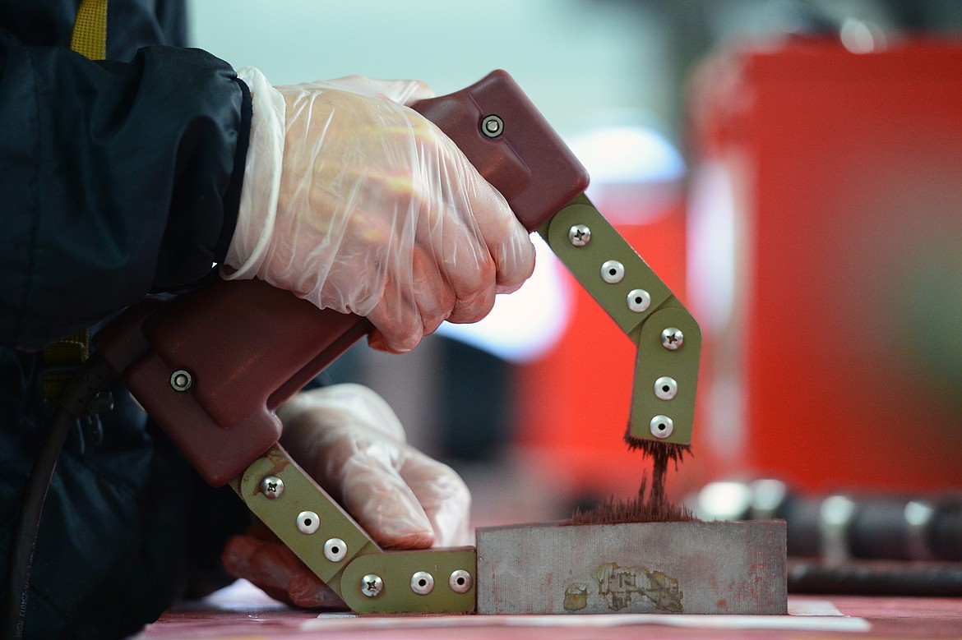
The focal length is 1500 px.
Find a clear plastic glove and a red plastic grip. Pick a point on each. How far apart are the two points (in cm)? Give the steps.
Clear plastic glove: at (376, 213), depth ≈ 55.9 cm
Red plastic grip: at (294, 333), depth ≈ 56.6 cm
Offset in the image plane ≈ 5.5 cm
Depth offset = 56.6 − 55.9 = 0.7 cm
Total distance = √(offset in the image plane² + depth offset²) = √(5.5² + 0.7²) = 5.5 cm
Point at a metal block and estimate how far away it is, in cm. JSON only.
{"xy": [633, 567], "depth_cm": 54.8}
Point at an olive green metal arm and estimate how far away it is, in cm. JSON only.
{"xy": [635, 319], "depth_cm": 58.2}
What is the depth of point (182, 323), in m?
0.560
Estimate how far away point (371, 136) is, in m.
0.559
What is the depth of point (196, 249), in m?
0.541
